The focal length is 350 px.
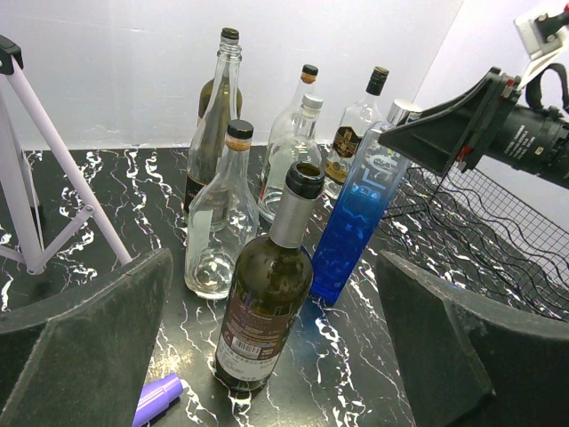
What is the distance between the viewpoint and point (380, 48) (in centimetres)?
88.1

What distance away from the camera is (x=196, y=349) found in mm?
438

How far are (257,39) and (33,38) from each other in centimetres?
40.5

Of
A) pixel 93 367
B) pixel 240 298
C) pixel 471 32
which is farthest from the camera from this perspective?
pixel 471 32

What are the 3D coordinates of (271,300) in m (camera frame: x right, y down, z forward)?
(-0.006, 0.073, 0.305)

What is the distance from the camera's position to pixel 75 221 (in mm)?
385

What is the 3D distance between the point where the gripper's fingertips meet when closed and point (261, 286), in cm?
15.9

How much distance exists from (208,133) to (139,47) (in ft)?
0.961

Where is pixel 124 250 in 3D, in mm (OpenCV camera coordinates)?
(-190, 42, 427)

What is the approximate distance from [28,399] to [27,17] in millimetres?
697

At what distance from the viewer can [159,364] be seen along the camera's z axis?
412mm

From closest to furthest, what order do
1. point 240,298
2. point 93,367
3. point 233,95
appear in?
point 93,367 → point 240,298 → point 233,95

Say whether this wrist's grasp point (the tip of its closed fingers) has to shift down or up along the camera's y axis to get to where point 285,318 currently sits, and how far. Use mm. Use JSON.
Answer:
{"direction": "down", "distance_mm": 76}

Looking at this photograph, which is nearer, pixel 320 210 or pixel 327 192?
pixel 320 210

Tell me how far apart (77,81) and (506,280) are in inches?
36.16

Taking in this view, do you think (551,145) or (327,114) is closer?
(551,145)

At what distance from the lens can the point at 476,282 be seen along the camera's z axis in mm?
671

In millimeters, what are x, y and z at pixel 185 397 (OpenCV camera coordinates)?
(-105, 204, 391)

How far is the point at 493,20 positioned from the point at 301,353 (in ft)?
2.910

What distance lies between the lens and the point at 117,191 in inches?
24.84

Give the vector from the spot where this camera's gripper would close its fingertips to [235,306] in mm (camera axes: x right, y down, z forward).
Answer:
(-39, 67, 181)

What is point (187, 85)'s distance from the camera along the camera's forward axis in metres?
0.731

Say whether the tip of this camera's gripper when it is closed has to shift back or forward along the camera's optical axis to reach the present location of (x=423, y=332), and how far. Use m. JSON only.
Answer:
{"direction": "back", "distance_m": 0.046}

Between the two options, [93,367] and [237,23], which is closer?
[93,367]

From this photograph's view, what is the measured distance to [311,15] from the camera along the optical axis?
750 millimetres

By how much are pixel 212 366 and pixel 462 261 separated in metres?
0.553

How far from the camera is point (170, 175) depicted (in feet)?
2.314
